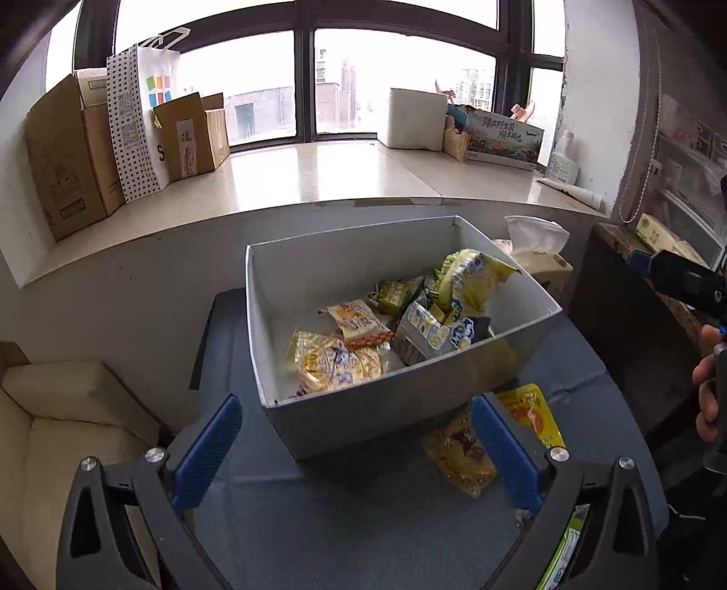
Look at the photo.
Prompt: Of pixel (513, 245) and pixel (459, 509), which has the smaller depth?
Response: Pretty sure it's pixel (459, 509).

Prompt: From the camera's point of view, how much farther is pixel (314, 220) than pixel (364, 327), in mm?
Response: Pixel (314, 220) is 75mm farther back.

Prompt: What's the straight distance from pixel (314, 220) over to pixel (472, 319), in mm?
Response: Around 257mm, point to point.

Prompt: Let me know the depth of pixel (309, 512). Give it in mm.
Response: Maybe 206mm.

